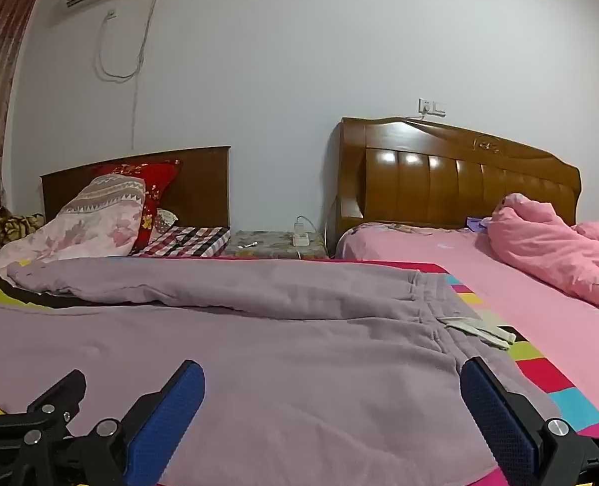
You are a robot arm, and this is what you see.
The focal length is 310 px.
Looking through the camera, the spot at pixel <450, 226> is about one hundred fifty-five centimetres away.
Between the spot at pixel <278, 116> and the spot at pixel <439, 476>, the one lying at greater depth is the spot at pixel <278, 116>.
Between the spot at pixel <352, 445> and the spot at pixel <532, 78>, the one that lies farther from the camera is the spot at pixel <532, 78>.
